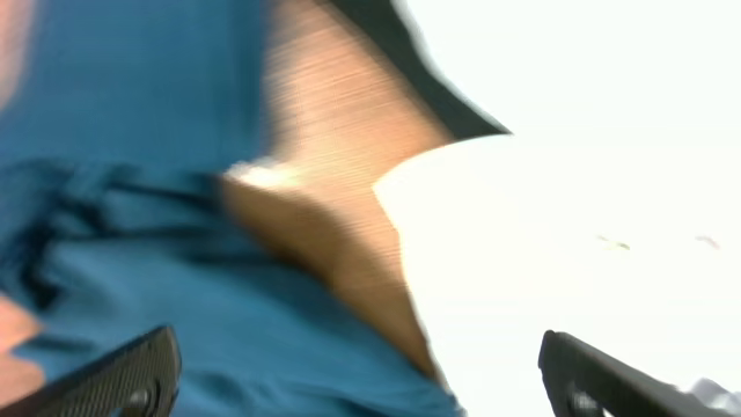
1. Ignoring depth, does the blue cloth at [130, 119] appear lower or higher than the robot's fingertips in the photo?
higher
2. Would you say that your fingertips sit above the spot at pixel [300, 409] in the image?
yes
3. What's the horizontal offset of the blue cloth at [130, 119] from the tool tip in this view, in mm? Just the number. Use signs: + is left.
+155
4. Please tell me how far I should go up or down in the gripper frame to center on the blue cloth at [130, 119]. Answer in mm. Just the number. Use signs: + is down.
-23
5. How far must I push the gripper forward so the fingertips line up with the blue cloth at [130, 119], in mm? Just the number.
170
